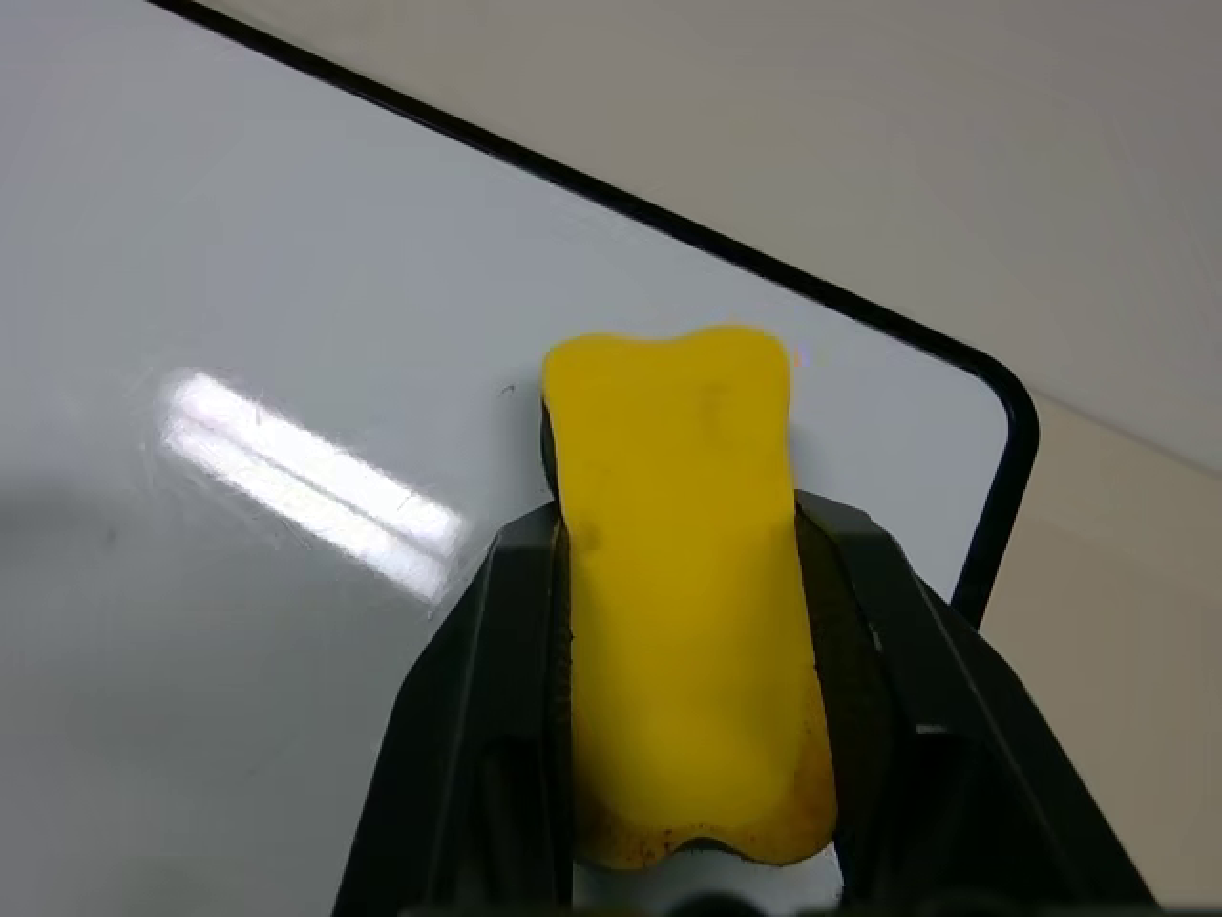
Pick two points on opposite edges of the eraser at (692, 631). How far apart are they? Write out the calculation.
Physical size ≈ 6.2 cm
Edge pixels: (670, 338), (708, 837)
Size in pixels = sqrt((708 - 670)^2 + (837 - 338)^2) = 500 px
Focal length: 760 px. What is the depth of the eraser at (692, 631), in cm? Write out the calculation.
Depth = focal length * physical size / size in pixels = 760 * 6.2 / 500 = 9.4 cm
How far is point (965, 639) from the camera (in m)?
0.070
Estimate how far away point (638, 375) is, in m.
0.102
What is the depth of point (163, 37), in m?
0.136
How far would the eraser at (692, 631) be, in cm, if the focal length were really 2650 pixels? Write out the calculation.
Depth = focal length * physical size / size in pixels = 2650 * 6.2 / 500 = 32.9 cm
